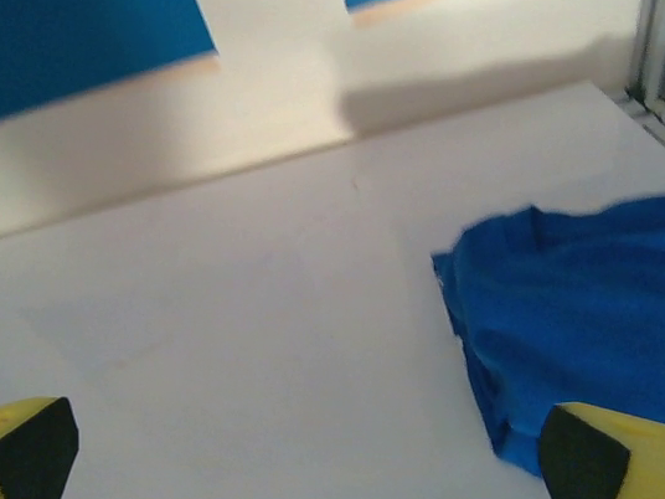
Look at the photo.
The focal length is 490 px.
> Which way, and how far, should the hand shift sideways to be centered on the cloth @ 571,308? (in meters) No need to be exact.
0.13 m to the right
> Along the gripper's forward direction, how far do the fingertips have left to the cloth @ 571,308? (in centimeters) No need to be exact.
13 cm
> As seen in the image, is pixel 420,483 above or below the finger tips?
below
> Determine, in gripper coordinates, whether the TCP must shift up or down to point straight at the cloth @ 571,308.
down
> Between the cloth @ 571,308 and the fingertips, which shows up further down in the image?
the fingertips
